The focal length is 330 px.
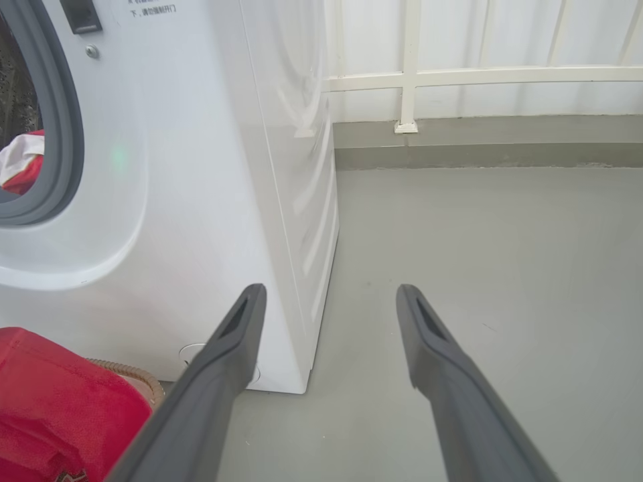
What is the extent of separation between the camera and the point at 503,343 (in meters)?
0.50

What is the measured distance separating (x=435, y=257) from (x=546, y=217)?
306mm

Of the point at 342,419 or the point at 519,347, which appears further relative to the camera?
the point at 519,347

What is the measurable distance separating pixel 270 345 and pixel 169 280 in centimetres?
13.0

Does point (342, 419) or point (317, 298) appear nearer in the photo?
point (342, 419)

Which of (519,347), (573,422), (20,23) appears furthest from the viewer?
(519,347)

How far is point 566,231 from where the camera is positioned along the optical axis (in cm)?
70.6

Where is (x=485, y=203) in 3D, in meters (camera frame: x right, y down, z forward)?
(0.408, -0.093, 0.823)

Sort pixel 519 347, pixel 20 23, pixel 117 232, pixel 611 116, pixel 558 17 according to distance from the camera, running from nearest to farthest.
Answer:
pixel 20 23
pixel 117 232
pixel 519 347
pixel 558 17
pixel 611 116

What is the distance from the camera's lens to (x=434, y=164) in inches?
39.00

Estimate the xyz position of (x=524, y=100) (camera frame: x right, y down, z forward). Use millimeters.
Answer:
(653, -453, 1081)

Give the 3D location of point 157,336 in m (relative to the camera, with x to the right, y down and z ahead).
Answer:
(-0.200, 0.116, 0.391)

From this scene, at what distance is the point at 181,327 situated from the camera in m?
0.37

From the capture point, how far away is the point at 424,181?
94.9 centimetres

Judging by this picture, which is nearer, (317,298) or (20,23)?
(20,23)

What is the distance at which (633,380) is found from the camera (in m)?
0.43

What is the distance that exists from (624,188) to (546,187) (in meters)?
0.18

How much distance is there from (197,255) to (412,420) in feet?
1.11

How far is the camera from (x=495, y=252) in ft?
2.20

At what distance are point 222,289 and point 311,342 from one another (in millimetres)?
186

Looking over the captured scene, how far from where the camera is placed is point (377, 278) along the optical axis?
0.64m

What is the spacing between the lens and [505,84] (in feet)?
3.49

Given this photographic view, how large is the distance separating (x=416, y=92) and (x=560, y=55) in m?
0.41
